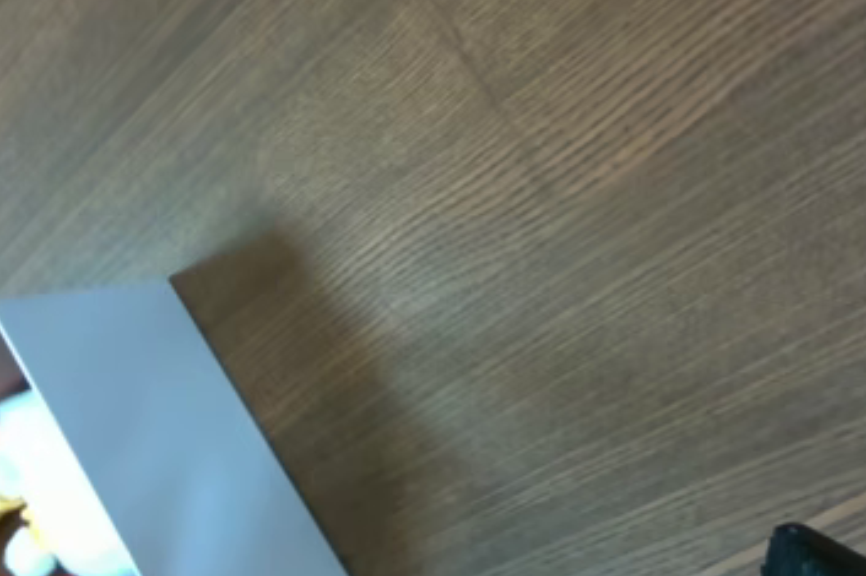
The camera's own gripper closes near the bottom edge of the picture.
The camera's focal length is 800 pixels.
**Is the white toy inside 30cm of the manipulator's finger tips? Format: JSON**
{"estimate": true}

